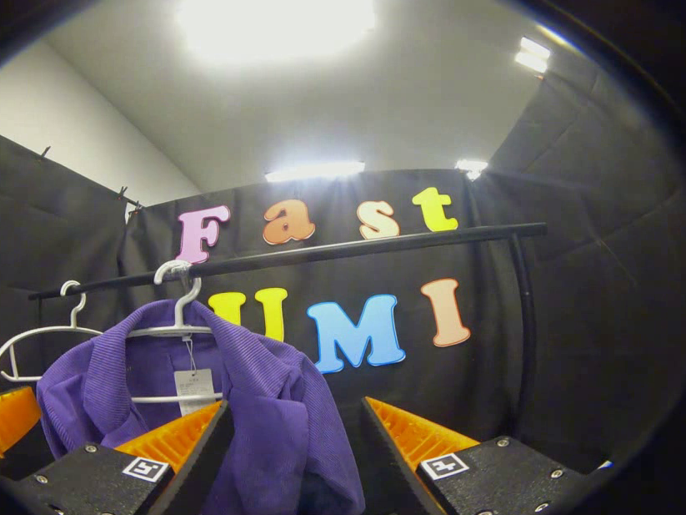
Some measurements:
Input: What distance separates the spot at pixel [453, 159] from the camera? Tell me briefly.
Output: Roughly 2.748 metres from the viewpoint.
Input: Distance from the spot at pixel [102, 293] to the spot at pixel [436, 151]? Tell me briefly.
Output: Estimated: 3.153 metres.
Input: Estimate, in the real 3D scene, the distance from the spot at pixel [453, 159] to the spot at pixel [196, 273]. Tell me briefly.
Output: Looks like 3.180 metres.
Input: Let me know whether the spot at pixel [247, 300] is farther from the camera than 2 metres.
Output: no
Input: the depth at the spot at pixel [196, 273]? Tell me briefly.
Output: The depth is 0.283 metres.
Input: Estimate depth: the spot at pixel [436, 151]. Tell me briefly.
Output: Roughly 2.622 metres from the viewpoint.
